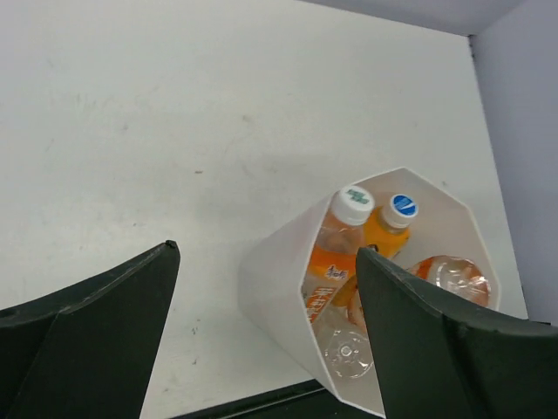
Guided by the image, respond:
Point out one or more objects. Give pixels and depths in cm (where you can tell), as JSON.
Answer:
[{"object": "bin", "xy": [277, 284]}, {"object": "bottles", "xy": [342, 240], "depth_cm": 28.7}]

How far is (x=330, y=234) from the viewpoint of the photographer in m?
0.284

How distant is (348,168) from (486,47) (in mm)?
576

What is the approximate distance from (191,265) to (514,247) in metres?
0.787

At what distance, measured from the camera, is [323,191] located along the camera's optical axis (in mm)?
615

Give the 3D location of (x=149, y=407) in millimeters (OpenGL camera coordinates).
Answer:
(-171, -259, -454)

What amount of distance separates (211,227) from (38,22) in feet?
1.256

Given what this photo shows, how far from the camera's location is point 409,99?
740mm

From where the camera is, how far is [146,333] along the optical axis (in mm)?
116

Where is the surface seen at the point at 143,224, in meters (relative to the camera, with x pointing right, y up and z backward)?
(-0.192, -0.016, -0.490)

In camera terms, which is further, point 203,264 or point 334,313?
point 203,264

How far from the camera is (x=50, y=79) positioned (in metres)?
0.478

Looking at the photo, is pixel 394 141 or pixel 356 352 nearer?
pixel 356 352

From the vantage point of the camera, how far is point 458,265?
0.986 feet

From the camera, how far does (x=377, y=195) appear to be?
350 millimetres

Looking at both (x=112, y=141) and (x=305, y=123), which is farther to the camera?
(x=305, y=123)

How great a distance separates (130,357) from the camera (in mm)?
104

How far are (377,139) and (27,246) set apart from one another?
609mm
